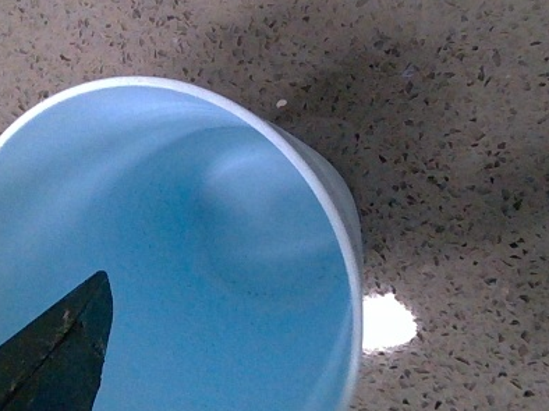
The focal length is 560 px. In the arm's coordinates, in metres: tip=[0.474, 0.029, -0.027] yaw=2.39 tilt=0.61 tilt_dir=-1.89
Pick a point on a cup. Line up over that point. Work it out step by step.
Cup: pixel (219, 225)
Spot straight below the gripper: (372, 242)
Offset right in the image ≈ -0.047 m
Offset up in the image ≈ 0.004 m
Image right, in the arm's axes = (cos(yaw), sin(yaw)) = (cos(2.39), sin(2.39)) = (-0.731, 0.683)
Image up, in the arm's axes = (-sin(yaw), cos(yaw)) = (-0.683, -0.731)
Move = offset right · image right + offset up · image up = -0.047 · (-0.731, 0.683) + 0.004 · (-0.683, -0.731) = (0.032, -0.035) m
New position = tip + move = (0.474, 0.029) + (0.032, -0.035) = (0.506, -0.006) m
Length of the move = √(0.032² + (-0.035)²) = 0.047 m
Already lined up (within 0.02 m)? 0.047 ≥ 0.02, so no
